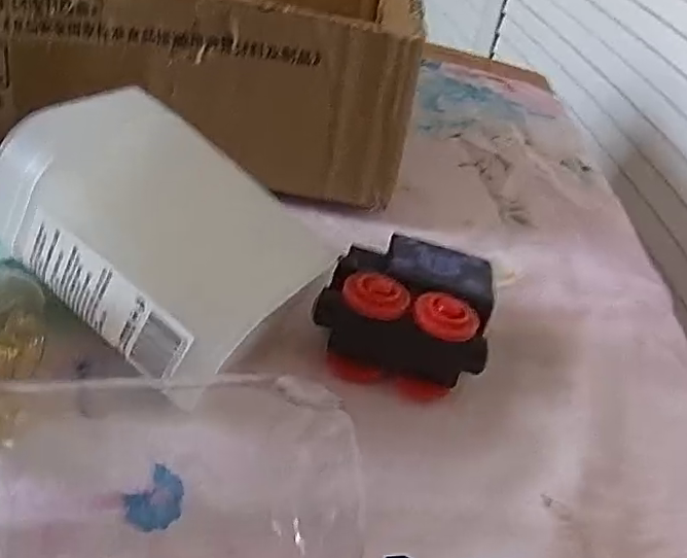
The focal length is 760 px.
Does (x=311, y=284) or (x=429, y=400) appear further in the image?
(x=429, y=400)

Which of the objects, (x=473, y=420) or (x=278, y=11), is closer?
(x=473, y=420)

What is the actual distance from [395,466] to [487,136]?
0.243 m

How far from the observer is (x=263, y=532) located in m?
0.161

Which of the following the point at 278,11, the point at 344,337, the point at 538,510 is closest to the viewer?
the point at 538,510

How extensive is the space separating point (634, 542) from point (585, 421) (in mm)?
44

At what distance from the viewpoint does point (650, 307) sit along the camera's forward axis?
29.9 cm

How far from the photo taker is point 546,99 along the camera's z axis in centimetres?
48.1

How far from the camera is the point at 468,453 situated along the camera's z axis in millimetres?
215

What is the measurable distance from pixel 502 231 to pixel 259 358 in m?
0.138

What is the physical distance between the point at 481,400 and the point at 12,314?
0.459 ft

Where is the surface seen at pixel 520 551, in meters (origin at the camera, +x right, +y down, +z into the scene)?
(0.049, 0.068, 0.189)

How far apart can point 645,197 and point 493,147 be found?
229mm

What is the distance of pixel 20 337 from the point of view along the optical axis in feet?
0.564

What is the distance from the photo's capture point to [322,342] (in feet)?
0.792

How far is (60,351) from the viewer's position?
21.5 cm

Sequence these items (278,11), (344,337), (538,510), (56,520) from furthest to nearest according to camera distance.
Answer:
(278,11) → (344,337) → (538,510) → (56,520)

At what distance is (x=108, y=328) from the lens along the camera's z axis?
19.2 cm

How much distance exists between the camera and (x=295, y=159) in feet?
0.959

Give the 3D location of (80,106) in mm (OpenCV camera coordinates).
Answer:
(-72, -50, 204)

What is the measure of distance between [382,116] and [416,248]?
59mm

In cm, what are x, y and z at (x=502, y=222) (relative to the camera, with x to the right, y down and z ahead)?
(7.0, -2.5, 32.8)

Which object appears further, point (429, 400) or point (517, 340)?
point (517, 340)
